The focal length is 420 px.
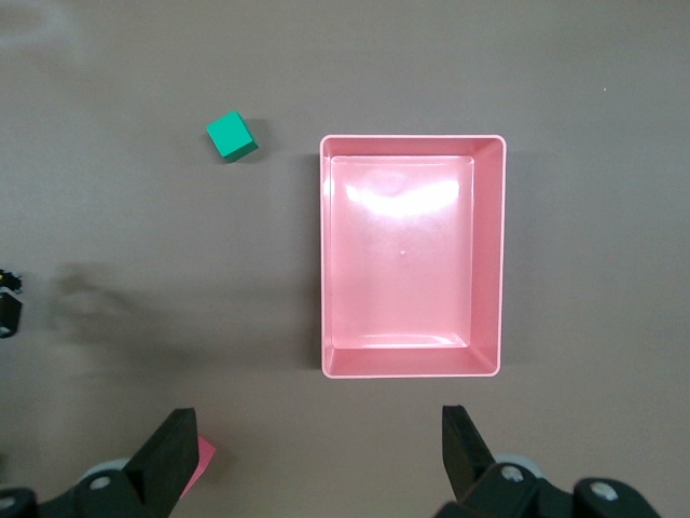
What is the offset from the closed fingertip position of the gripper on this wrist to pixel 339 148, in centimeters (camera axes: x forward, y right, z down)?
(42.8, -0.1, -21.9)

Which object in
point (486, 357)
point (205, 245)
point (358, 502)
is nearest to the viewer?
point (486, 357)

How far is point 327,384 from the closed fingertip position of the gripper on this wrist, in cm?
52.1

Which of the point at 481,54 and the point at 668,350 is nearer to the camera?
the point at 481,54

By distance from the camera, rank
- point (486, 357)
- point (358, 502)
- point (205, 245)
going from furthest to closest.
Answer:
point (358, 502) → point (205, 245) → point (486, 357)

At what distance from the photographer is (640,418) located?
67.3 centimetres

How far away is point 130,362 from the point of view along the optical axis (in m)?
0.66

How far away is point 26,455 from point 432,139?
0.81m

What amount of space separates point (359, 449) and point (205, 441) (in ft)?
0.82

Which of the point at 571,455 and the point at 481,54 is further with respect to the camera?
the point at 571,455

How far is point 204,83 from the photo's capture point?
24.40 inches

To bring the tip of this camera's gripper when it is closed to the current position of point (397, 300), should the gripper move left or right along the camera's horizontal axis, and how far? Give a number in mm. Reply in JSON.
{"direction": "right", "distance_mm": 88}

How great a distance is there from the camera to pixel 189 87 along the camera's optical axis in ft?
2.04

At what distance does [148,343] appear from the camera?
0.66 meters

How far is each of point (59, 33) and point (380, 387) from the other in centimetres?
72.2

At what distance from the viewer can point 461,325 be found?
25.89 inches

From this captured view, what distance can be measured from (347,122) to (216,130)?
7.52 inches

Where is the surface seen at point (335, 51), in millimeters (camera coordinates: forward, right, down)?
(616, -18, -311)

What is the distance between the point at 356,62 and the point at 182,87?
0.26 meters

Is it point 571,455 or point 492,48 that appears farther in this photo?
point 571,455

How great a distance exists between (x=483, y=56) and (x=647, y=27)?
0.24m

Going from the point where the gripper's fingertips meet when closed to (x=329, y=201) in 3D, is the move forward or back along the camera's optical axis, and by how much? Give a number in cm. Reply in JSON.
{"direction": "forward", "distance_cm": 47.0}

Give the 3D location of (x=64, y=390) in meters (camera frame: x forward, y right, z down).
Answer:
(0.665, -0.457, 0.208)

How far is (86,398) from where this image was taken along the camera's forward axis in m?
0.67

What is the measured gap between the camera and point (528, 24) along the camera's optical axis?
2.010 feet

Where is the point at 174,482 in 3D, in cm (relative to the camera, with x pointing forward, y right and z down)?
(13.0, -5.5, 7.0)

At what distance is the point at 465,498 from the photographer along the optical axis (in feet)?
0.31
